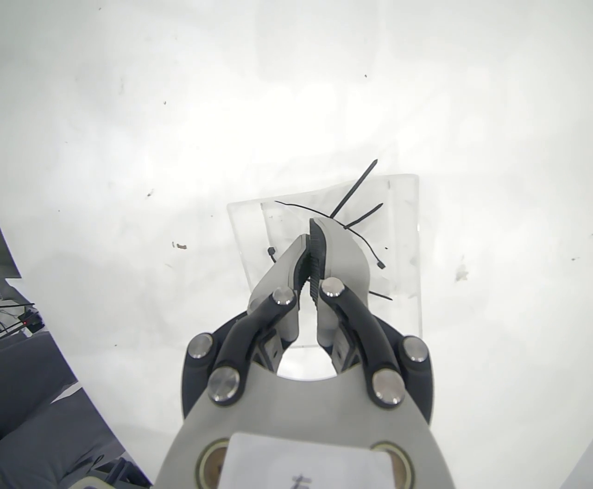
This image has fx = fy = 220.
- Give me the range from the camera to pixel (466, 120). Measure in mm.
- 119 mm
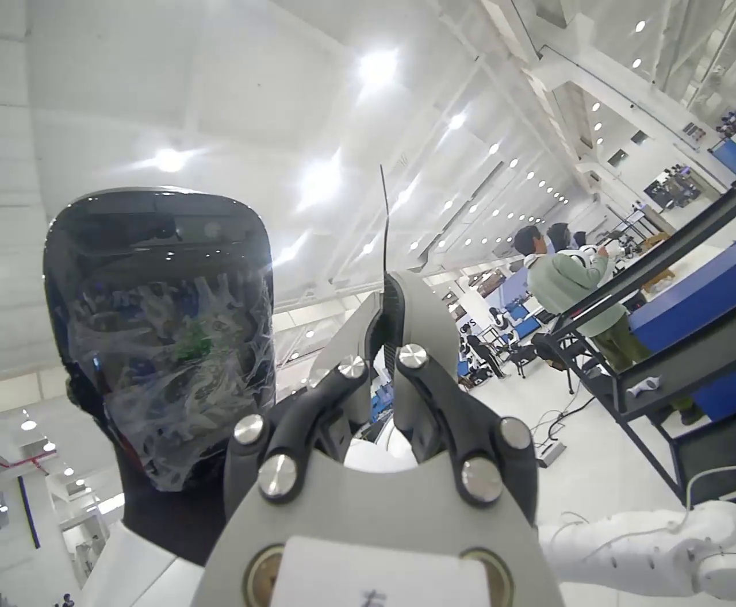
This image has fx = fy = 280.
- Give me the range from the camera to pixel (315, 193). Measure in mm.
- 3887 mm
